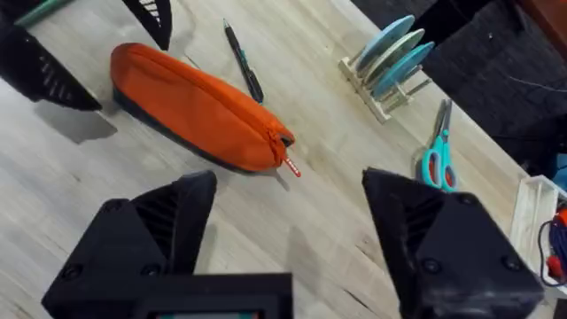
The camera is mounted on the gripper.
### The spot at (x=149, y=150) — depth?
Looks like 410 mm.

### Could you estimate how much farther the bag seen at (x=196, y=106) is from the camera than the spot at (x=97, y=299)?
By about 270 mm.

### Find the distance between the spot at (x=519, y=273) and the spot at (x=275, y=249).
Just about 350 mm.

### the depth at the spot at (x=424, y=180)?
Its depth is about 519 mm.

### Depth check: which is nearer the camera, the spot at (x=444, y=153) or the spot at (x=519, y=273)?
The nearer one is the spot at (x=519, y=273).

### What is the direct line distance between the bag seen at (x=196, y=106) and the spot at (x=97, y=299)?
291 mm or so.

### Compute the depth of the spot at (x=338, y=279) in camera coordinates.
I'd say 451 mm.

